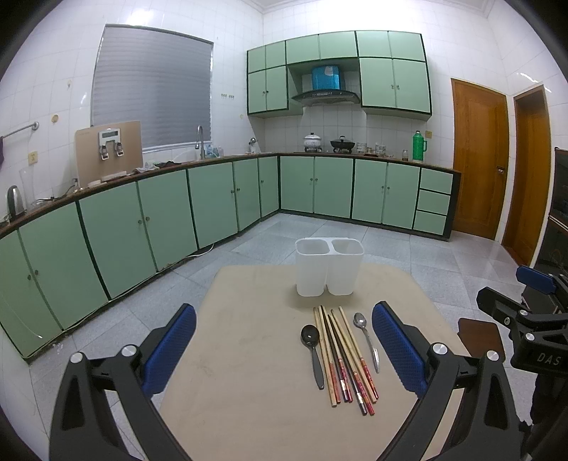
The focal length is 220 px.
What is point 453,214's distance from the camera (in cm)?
178.2

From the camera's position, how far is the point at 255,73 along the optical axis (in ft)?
7.60

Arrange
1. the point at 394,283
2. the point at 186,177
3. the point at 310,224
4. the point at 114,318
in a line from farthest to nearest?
the point at 310,224
the point at 186,177
the point at 114,318
the point at 394,283

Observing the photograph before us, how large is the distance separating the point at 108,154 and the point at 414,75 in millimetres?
2877

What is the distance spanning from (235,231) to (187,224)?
0.58m

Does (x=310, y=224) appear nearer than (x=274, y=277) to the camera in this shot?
No

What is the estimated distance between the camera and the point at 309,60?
6.358ft

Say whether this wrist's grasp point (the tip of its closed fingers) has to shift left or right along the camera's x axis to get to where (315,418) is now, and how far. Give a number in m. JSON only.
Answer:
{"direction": "right", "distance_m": 0.046}

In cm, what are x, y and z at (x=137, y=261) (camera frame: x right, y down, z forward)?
(-101.6, 14.2, 126.4)

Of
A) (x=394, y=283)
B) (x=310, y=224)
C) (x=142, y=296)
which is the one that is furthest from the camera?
(x=310, y=224)

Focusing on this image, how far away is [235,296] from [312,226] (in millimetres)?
1942

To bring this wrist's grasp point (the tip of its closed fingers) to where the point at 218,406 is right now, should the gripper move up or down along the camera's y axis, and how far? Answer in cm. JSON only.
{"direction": "down", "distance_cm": 21.8}

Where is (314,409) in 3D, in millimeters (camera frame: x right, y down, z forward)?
(46, 250, 251)

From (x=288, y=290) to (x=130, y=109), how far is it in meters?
2.03

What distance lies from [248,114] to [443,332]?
3.14m

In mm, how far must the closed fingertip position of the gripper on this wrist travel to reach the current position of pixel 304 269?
342

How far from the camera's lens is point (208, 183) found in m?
1.71

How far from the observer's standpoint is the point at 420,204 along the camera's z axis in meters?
1.95

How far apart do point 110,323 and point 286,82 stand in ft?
9.88

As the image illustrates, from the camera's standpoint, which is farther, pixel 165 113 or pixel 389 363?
pixel 165 113

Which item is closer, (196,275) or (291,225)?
(196,275)

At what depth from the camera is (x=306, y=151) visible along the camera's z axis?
8.563 feet

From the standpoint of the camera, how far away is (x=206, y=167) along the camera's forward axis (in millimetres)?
1642

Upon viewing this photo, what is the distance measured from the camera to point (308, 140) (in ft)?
8.20

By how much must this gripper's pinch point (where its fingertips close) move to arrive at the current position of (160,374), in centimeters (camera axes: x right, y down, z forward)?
(-5.1, 2.1, -6.3)

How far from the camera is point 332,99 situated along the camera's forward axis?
7.191ft

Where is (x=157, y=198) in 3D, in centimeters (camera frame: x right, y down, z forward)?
(-88.5, -29.9, 131.9)
